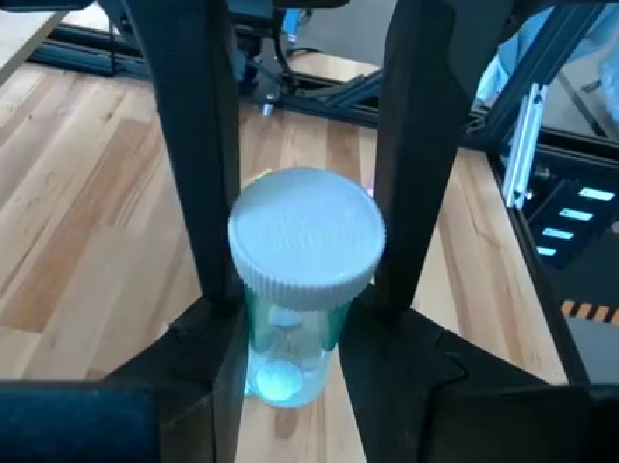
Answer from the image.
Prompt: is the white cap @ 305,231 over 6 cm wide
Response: no

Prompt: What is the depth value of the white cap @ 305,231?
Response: 7.6 cm

